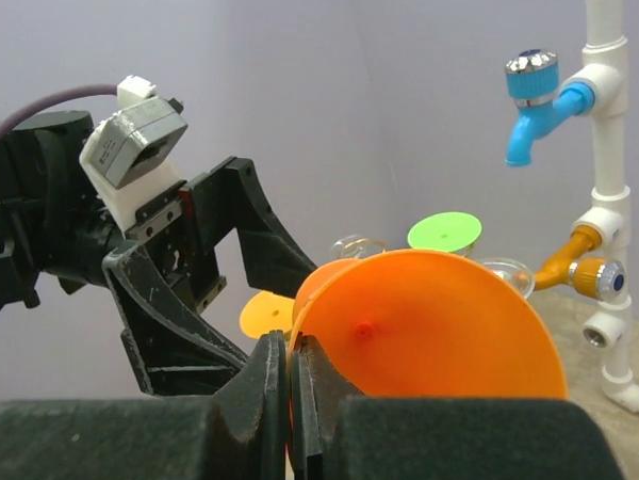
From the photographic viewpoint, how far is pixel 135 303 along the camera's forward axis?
9.61 inches

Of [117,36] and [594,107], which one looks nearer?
[594,107]

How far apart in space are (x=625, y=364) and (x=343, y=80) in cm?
63.3

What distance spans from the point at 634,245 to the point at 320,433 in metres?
0.755

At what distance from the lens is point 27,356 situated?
663 millimetres

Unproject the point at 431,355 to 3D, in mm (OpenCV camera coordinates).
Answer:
(39, 41, 165)

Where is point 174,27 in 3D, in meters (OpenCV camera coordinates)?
(-0.216, -0.315, 0.673)

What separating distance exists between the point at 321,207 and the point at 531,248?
1.272ft

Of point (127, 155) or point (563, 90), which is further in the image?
point (563, 90)

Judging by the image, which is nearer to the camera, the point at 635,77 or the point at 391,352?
the point at 391,352

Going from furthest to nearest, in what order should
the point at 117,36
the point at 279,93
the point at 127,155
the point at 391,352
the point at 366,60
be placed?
the point at 366,60 → the point at 279,93 → the point at 117,36 → the point at 127,155 → the point at 391,352

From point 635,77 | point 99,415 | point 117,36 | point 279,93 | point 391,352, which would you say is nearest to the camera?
point 99,415

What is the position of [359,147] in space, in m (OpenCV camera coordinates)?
(0.078, -0.184, 0.933)

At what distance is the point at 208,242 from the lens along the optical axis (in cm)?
30.7

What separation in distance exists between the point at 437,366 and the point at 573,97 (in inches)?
13.28

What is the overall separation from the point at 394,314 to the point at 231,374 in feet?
0.437

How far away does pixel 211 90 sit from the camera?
2.381ft

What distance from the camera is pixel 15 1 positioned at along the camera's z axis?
0.559 m

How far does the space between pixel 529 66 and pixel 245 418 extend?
366 millimetres

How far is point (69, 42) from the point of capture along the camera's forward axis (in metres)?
0.600

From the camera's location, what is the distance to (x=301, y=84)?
32.37 inches

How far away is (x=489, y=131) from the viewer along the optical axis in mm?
769

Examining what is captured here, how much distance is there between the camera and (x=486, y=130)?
0.772 m
